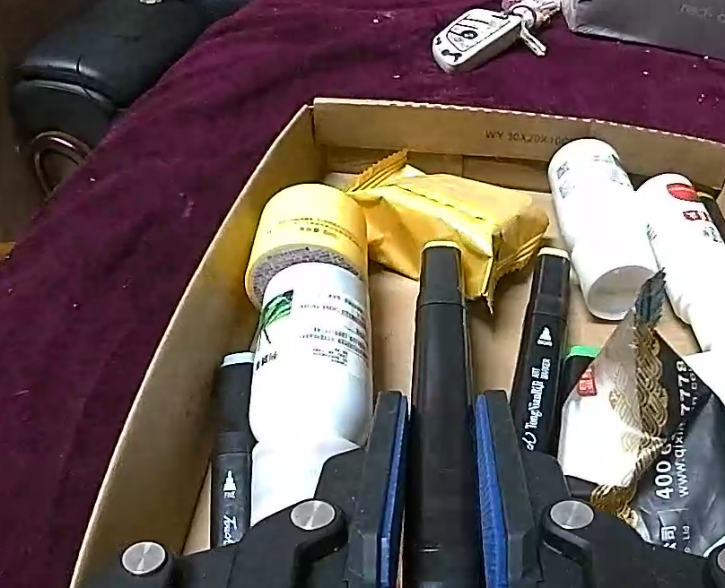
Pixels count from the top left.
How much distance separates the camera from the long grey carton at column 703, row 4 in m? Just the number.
0.331
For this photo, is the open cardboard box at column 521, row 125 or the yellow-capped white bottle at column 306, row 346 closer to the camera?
yellow-capped white bottle
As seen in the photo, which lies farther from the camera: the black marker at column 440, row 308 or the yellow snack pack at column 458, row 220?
yellow snack pack
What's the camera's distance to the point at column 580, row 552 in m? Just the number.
0.068
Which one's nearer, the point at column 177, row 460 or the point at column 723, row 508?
point at column 723, row 508
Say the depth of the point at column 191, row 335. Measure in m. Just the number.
0.156
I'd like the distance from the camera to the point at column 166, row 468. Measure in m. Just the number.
0.137
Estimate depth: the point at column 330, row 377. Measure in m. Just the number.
0.140
